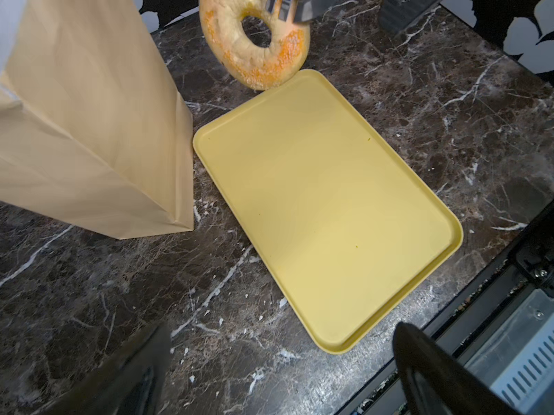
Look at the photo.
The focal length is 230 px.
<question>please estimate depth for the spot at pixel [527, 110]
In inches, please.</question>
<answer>17.0 in</answer>
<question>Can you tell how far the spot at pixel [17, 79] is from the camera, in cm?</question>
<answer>12.6 cm</answer>
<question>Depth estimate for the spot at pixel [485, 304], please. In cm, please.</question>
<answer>32.9 cm</answer>
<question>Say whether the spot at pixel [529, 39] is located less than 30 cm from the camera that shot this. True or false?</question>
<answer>False</answer>
